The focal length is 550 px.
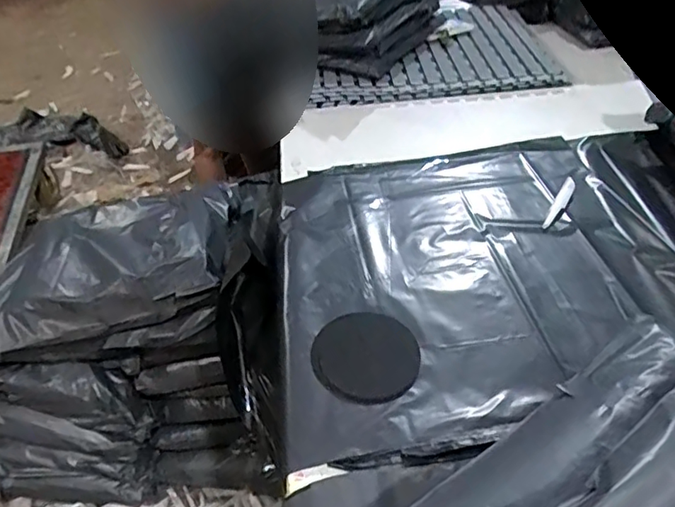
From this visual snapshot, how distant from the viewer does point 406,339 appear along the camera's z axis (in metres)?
0.744

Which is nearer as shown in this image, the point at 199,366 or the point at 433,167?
the point at 433,167

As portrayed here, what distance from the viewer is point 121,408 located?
1.129 metres

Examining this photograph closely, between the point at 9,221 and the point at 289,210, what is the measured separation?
1154 millimetres

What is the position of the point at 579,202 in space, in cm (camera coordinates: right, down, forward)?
(40.2, -8.4, 91.9)

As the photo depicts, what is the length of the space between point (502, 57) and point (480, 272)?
2.206ft

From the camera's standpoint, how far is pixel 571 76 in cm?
123.6

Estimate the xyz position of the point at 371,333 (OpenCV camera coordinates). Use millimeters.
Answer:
(47, 108, 752)

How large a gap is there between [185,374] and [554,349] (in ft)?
2.433

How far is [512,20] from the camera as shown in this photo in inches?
57.39

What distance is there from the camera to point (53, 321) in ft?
3.189

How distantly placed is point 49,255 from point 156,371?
11.99 inches

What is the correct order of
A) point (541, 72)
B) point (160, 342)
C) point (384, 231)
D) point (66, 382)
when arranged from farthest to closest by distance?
point (541, 72)
point (66, 382)
point (160, 342)
point (384, 231)

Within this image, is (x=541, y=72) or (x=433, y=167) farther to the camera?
(x=541, y=72)

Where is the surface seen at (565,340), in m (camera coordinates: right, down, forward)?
(0.300, 0.115, 0.725)

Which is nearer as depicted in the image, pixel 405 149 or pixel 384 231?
pixel 384 231

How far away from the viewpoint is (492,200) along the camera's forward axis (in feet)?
3.069

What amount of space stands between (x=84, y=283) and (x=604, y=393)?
85.1 centimetres

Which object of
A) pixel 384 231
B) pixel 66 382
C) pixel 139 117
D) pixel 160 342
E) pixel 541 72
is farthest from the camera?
pixel 139 117

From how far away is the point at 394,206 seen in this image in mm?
951

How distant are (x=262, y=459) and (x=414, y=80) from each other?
94.0 cm

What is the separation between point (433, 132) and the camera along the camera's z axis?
3.782ft

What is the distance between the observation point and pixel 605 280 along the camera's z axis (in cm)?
80.0
